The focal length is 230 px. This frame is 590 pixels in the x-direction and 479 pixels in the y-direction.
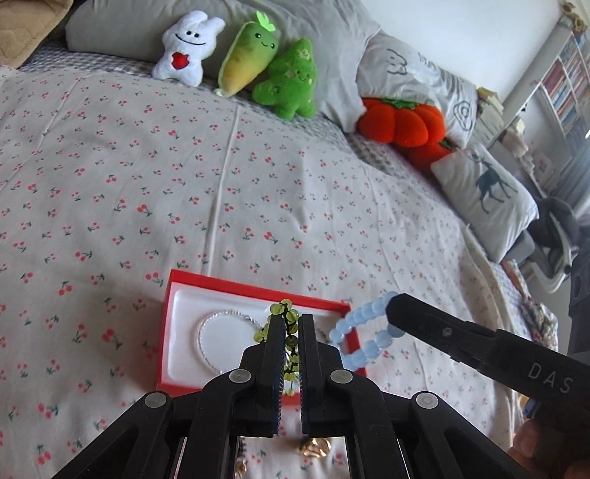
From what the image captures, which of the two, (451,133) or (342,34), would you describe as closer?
(342,34)

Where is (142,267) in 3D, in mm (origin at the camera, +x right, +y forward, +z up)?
(-151, 236, -20)

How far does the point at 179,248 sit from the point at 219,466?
10.15 inches

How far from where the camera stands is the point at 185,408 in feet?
0.21

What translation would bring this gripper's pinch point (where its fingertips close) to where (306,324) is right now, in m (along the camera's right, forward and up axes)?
(0.005, -0.022, 0.003)

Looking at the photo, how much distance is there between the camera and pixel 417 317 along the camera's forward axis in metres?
0.12

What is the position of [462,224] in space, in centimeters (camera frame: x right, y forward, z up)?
(45.8, 64.1, 6.2)

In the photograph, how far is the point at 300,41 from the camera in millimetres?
525

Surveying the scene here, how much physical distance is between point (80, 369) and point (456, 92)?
4.575 feet

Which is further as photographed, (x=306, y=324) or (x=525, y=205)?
(x=525, y=205)

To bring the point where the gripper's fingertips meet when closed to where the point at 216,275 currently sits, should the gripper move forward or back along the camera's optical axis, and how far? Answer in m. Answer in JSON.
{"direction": "forward", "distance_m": 0.148}

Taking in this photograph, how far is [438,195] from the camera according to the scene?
0.78 m

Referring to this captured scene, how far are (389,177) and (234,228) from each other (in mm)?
445

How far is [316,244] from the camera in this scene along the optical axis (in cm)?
37.7

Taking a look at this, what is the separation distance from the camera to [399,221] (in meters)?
0.53

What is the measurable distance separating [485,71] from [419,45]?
478 millimetres

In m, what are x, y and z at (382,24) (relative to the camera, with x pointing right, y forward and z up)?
(0.334, 0.735, 0.858)

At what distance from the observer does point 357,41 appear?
65.9cm

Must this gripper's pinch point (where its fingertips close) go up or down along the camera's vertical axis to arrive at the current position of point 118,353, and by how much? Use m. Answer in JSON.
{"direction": "down", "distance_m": 0.053}

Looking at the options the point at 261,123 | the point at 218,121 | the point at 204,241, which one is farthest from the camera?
the point at 261,123

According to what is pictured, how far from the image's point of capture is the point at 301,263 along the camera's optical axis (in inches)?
13.54

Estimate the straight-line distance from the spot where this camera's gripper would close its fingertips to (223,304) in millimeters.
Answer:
112

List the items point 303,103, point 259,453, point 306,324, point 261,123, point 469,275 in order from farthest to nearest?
point 303,103 > point 469,275 > point 261,123 > point 259,453 > point 306,324

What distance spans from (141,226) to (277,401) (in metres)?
0.26

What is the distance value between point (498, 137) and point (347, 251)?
1400mm

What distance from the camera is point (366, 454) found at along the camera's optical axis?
0.04 meters

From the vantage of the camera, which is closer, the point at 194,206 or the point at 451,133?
the point at 194,206
